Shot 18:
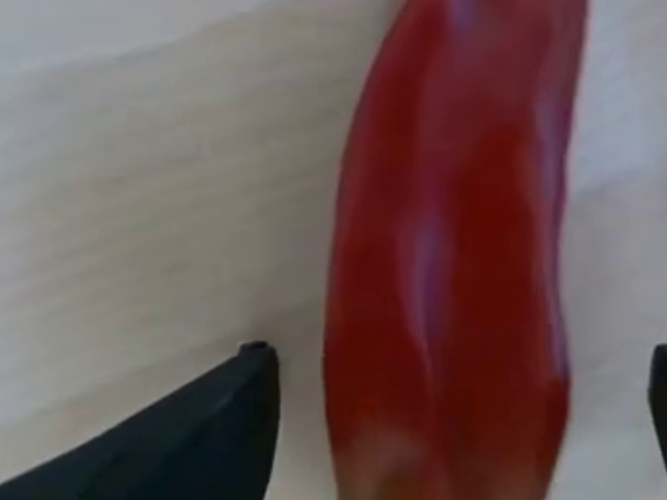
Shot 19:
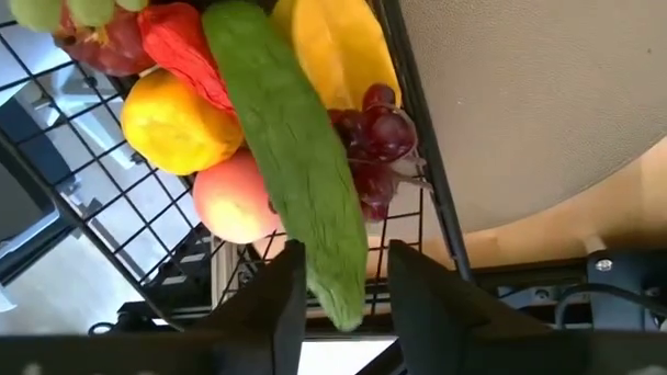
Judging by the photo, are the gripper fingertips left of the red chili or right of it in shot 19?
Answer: right
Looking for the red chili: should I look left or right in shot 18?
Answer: right
